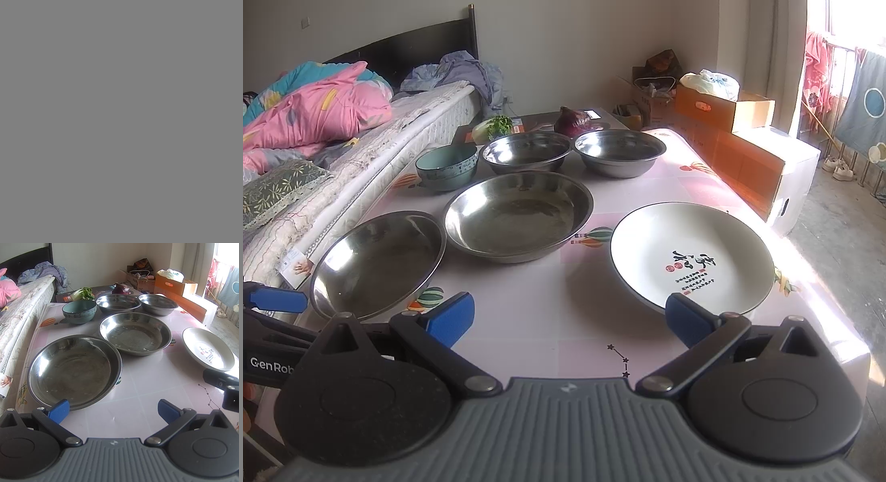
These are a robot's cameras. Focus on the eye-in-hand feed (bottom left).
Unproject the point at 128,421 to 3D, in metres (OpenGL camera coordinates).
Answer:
(0.017, -0.101, -0.222)

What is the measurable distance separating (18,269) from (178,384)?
206.7 centimetres

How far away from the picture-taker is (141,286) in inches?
62.97

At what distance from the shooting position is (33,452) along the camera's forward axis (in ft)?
0.137

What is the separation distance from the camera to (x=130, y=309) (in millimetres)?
432

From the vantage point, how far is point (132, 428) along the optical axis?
0.212 metres

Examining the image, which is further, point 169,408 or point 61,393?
point 61,393

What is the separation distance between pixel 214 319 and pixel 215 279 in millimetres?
1017

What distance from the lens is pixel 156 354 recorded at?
13.45 inches

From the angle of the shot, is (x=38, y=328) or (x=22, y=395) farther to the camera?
(x=38, y=328)

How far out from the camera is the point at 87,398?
0.794 ft

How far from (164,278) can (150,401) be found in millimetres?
1163

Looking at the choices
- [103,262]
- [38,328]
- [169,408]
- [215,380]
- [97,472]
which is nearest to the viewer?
[97,472]

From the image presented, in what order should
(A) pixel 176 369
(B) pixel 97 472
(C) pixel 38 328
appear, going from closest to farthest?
(B) pixel 97 472
(A) pixel 176 369
(C) pixel 38 328

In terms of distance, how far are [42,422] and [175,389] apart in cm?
26.2

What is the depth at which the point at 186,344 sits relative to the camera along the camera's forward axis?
12.83 inches

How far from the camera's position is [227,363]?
12.26 inches

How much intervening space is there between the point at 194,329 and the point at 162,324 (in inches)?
4.64

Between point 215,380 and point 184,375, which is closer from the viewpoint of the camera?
point 215,380

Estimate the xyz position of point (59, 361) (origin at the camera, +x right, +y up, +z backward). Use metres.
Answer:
(-0.140, 0.003, -0.303)

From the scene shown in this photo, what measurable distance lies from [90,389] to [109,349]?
0.323 feet

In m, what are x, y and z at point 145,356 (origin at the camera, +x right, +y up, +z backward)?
(0.065, 0.016, -0.336)

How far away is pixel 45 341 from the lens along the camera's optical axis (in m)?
0.367
